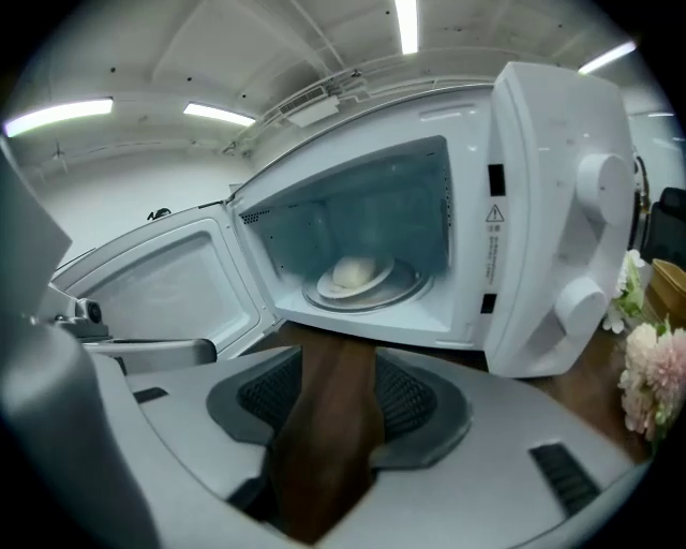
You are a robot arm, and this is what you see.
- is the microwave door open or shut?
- The microwave door is open.
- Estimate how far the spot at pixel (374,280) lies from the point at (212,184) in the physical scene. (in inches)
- The distance is about 163.9 inches.
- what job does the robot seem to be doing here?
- It seems to be heating food in a microwave, either putting it in or taking it out.
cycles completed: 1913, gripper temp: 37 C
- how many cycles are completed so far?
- 1913 cycles
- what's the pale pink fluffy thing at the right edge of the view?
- a flower
